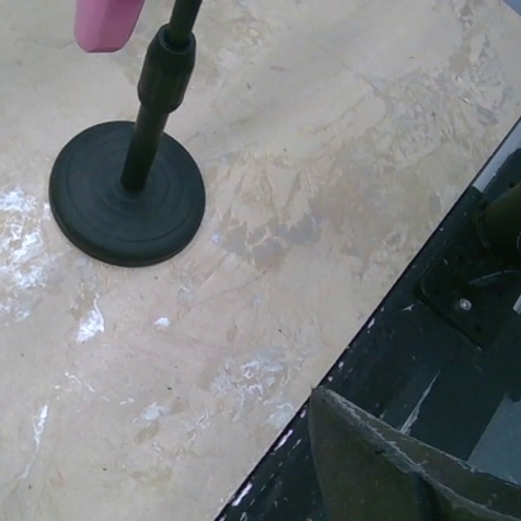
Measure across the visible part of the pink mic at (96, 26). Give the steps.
Actual span: about 2.2 cm
Edge pixels: (75, 26), (135, 26)
Span in pixels = 135 - 75 = 60 px
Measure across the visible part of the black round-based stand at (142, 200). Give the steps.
Actual span: about 10.8 cm
Edge pixels: (52, 169), (200, 220)
Span in pixels = sqrt((200 - 52)^2 + (220 - 169)^2) = 157 px
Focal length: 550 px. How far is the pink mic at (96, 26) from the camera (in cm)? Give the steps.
Depth = focal length * actual span / span in pixels = 550 * 2.2 / 60 = 20.2 cm
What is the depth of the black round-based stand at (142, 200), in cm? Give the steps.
Depth = focal length * actual span / span in pixels = 550 * 10.8 / 157 = 37.8 cm
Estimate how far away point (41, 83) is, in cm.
40.2
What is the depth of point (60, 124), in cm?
39.5
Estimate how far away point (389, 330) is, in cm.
40.3
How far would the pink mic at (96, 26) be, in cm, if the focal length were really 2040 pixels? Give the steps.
Depth = focal length * actual span / span in pixels = 2040 * 2.2 / 60 = 74.8 cm
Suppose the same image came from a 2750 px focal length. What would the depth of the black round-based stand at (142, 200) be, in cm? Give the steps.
Depth = focal length * actual span / span in pixels = 2750 * 10.8 / 157 = 189.2 cm
